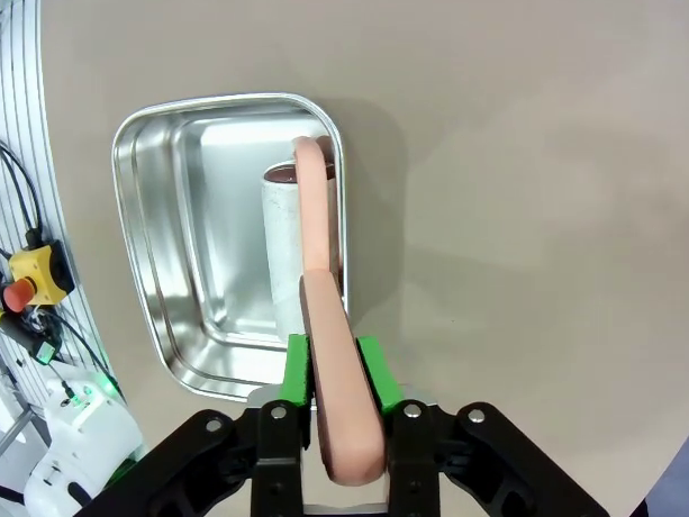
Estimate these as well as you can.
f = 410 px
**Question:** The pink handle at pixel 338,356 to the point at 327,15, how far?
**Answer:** Roughly 183 mm.

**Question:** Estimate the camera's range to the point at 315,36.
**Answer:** Roughly 207 mm.

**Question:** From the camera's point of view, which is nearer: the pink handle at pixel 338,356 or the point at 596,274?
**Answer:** The pink handle at pixel 338,356.

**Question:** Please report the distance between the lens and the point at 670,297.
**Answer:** Roughly 237 mm.

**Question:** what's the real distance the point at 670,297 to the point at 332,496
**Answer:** Roughly 357 mm.

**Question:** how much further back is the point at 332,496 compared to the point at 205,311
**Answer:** Roughly 74 mm.

